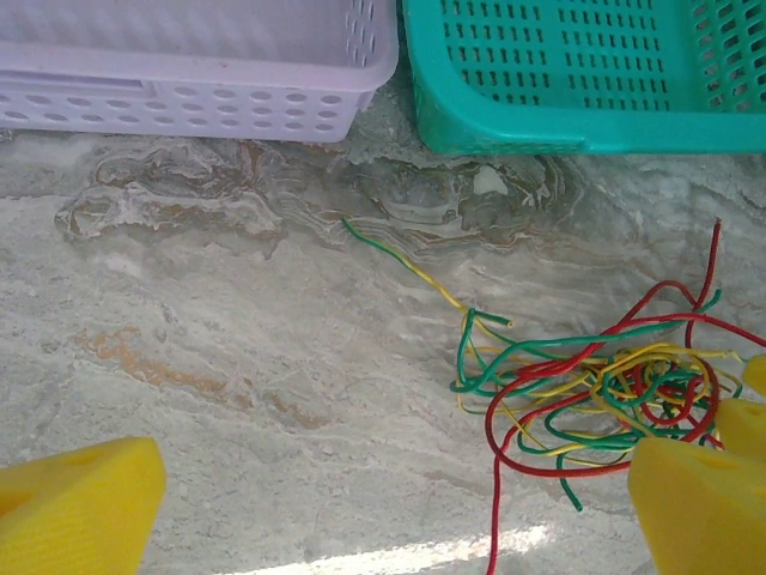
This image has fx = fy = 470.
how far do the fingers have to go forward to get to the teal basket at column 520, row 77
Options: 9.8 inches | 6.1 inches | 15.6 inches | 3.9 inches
9.8 inches
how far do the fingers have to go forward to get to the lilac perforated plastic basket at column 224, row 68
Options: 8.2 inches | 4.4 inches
4.4 inches
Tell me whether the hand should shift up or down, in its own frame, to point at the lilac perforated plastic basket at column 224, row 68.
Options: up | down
up
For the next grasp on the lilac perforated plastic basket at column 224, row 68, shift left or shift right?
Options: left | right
left
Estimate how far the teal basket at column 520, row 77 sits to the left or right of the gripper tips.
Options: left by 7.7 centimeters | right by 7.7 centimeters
right by 7.7 centimeters
